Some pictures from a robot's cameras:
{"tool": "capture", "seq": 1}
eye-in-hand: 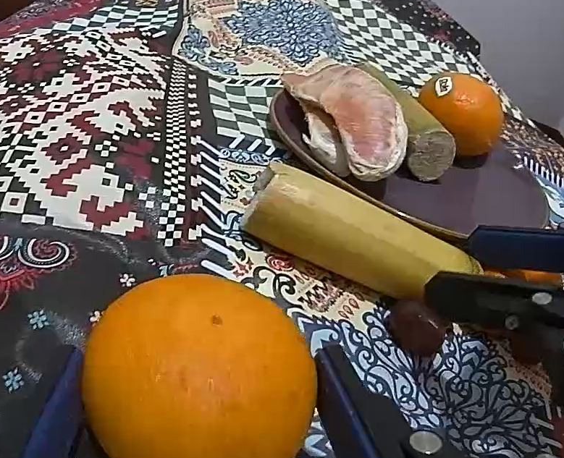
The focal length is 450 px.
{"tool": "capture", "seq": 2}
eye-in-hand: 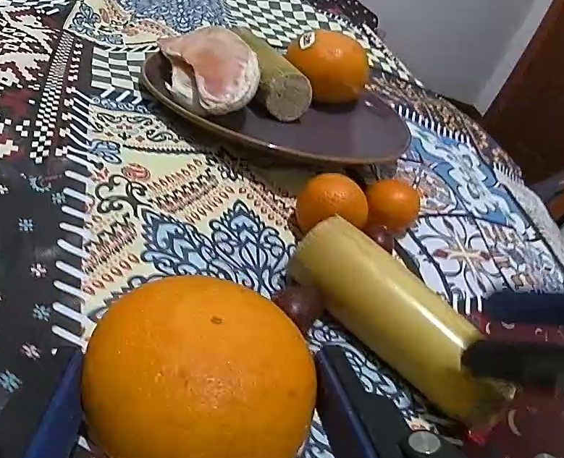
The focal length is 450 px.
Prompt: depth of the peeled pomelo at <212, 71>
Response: approx. 9.7 inches

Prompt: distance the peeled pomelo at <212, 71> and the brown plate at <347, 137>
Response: approx. 4.4 inches

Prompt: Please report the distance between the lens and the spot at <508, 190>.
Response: approx. 16.1 inches

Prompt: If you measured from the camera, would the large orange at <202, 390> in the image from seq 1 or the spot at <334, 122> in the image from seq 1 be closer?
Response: the large orange at <202, 390> in the image from seq 1

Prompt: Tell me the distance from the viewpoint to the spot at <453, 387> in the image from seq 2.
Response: approx. 6.1 inches

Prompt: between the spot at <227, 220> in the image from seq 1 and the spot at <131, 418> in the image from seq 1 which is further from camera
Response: the spot at <227, 220> in the image from seq 1

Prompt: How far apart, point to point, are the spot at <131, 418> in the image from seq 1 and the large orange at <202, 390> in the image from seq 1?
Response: approx. 0.7 inches

